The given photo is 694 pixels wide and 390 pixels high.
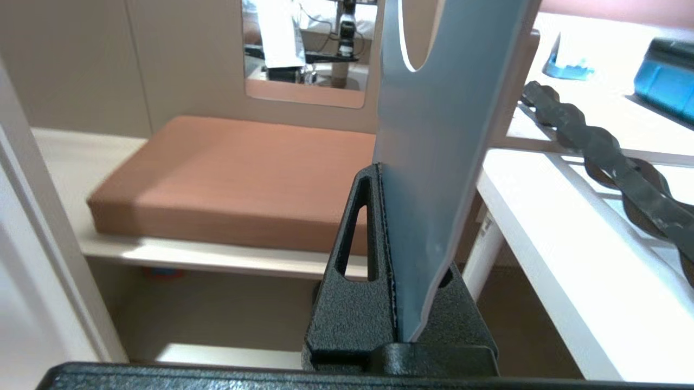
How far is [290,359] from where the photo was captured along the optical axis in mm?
877

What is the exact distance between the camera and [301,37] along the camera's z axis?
910 mm

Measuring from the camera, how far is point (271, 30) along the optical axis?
0.90 metres

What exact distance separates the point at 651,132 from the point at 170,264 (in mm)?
896

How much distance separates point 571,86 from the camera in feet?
2.65

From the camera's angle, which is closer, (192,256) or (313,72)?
(192,256)

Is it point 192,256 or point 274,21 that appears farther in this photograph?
point 274,21

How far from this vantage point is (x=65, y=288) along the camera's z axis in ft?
1.84

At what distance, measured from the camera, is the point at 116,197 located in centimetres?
64.1

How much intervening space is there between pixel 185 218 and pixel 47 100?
0.66 meters

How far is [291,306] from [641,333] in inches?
33.68

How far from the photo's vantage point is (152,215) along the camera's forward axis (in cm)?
65.4

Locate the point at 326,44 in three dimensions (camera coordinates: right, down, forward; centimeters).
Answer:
(-6.1, -40.4, 91.8)

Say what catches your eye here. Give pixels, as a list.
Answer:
- sign (438, 135)

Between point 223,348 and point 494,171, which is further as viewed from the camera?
point 223,348

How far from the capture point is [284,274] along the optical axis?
0.67 m

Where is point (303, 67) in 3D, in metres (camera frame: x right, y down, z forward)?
(-0.125, -0.355, 0.953)

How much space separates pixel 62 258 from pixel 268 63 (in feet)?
2.14
